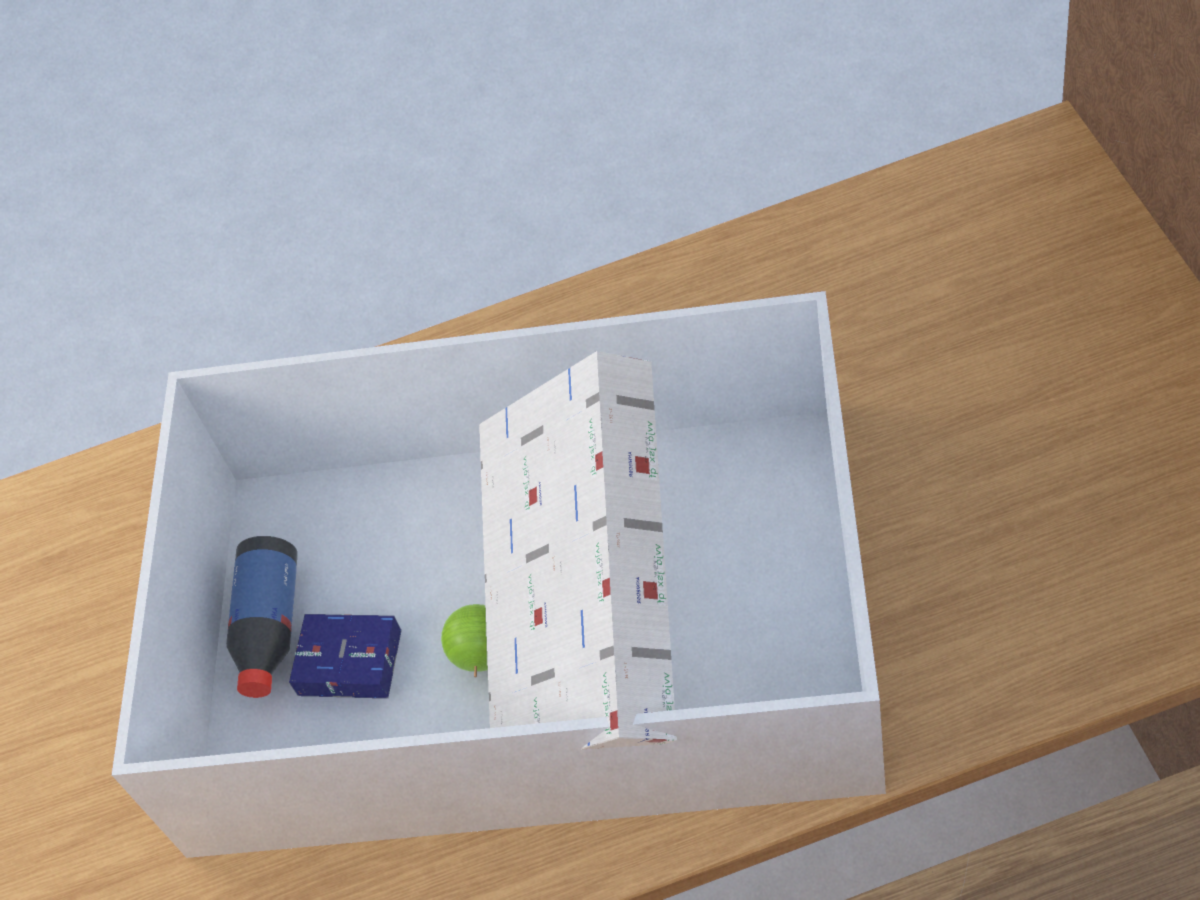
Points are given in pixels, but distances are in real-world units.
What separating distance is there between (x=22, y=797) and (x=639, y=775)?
1.893 feet

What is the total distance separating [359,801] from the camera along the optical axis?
1450 millimetres

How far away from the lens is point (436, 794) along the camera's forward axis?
56.81 inches

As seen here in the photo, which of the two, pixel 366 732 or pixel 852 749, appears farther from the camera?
pixel 366 732

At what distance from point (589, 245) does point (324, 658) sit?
5.373ft

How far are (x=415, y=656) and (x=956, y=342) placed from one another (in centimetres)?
59.8

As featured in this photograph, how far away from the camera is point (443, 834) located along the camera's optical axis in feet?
4.950

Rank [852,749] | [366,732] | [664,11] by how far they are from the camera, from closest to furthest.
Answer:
[852,749] < [366,732] < [664,11]

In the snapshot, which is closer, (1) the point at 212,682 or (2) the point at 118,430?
(1) the point at 212,682

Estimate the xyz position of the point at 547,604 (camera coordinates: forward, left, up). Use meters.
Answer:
(1.452, 0.043, -0.126)

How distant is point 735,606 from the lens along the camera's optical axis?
1.586 meters

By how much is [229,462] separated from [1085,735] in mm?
836

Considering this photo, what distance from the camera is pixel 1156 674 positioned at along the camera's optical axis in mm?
1489

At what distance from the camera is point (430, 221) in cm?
321.2

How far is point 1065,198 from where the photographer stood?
179.8cm

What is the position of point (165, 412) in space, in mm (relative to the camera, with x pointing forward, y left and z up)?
(1601, 391, 34)

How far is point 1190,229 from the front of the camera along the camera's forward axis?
66.54 inches
